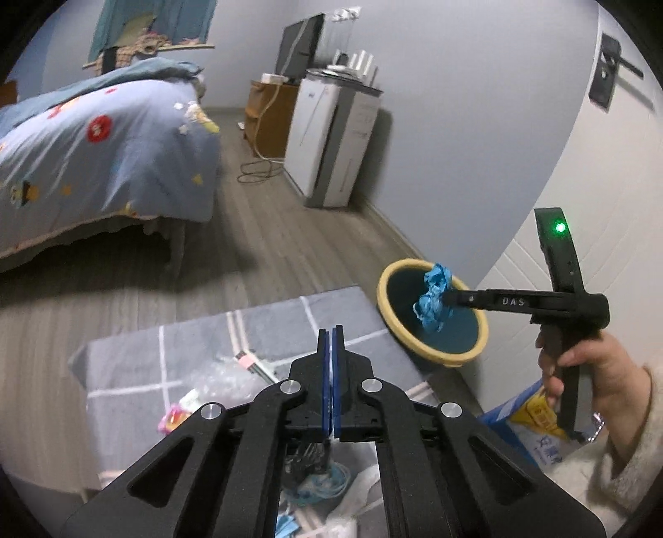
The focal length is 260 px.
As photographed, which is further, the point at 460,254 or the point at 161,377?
the point at 460,254

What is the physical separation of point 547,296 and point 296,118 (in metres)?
1.26

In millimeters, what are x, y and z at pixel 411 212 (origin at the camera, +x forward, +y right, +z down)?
(956, 312, -241)

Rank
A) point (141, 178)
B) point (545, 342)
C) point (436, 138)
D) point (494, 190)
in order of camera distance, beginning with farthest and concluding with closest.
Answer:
point (436, 138) > point (494, 190) > point (141, 178) > point (545, 342)

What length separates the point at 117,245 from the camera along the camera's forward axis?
2.180 ft

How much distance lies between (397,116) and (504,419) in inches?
42.94

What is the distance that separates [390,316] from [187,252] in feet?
2.23

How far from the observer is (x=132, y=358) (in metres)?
0.27

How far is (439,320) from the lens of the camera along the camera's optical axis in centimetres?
26.9

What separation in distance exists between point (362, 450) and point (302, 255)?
69.0 centimetres

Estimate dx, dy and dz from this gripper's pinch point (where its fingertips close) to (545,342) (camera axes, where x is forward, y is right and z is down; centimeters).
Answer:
(3.5, 19.4, 2.8)

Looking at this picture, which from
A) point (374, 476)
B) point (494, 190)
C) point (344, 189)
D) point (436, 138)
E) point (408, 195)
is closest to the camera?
point (374, 476)

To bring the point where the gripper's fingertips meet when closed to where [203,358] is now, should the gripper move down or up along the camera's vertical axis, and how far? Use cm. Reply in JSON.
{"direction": "down", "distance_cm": 8.6}

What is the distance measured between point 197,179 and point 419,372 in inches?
25.81

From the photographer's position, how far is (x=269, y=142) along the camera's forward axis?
1.41 metres

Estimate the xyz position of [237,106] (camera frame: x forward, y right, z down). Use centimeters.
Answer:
(239.1, -112.1, -197.2)

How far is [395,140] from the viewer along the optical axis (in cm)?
94.4

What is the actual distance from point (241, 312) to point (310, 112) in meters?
0.94

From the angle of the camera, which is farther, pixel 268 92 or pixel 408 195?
pixel 268 92

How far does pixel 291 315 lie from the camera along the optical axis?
16.19 inches

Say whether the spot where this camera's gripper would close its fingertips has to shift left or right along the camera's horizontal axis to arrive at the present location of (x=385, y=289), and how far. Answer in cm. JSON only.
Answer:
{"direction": "right", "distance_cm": 9.7}

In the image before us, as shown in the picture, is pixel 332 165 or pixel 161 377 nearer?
pixel 161 377

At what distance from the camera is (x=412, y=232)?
3.172 ft

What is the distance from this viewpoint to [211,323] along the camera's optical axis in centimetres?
35.8

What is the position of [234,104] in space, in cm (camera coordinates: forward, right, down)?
(235.3, -115.4, -199.1)

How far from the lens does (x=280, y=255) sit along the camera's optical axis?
2.803 ft

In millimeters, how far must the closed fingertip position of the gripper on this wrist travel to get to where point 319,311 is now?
303
